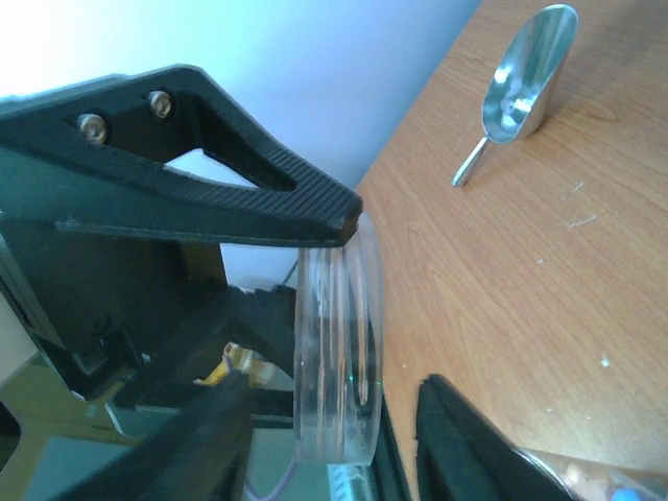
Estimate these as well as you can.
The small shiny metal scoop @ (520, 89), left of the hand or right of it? Right
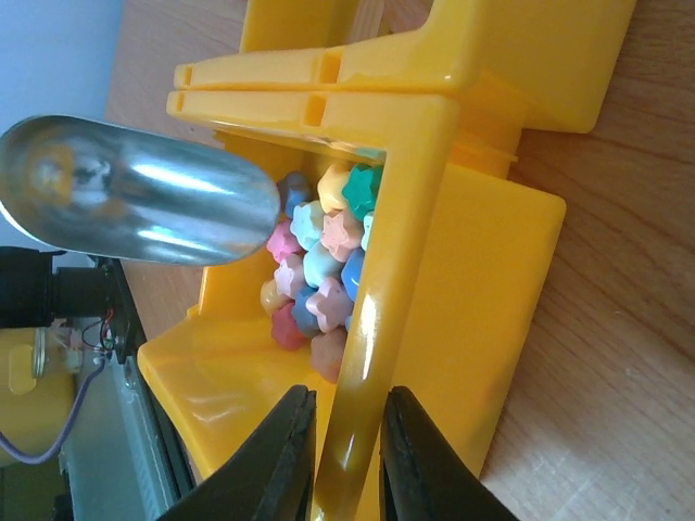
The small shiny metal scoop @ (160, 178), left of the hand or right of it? Left
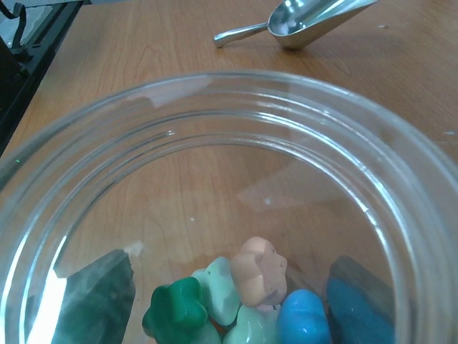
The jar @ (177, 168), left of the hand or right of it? Left
